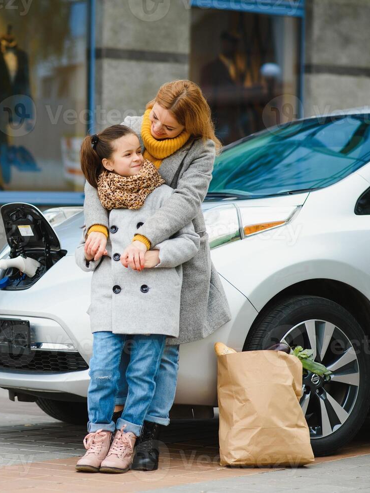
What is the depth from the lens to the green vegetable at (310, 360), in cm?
938.3
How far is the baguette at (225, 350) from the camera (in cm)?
908.6
